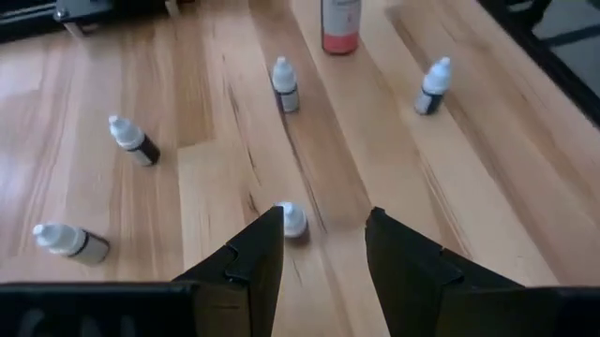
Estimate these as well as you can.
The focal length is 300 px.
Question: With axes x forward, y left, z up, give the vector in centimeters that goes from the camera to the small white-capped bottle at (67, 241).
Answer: 17.8, 13.9, -4.2

